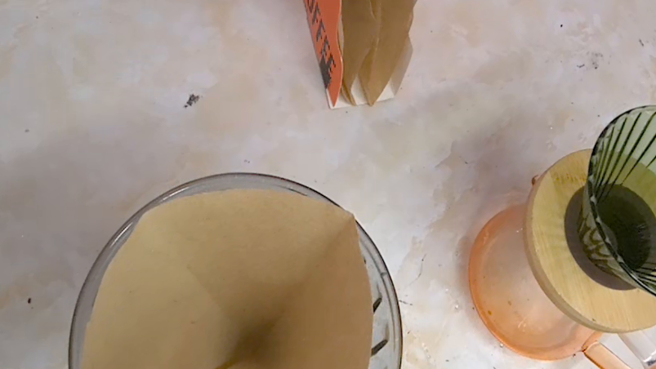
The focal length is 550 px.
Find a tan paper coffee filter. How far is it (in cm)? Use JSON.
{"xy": [228, 337], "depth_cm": 23.7}
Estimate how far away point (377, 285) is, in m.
0.197
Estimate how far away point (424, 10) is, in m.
0.454
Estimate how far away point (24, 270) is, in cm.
34.7
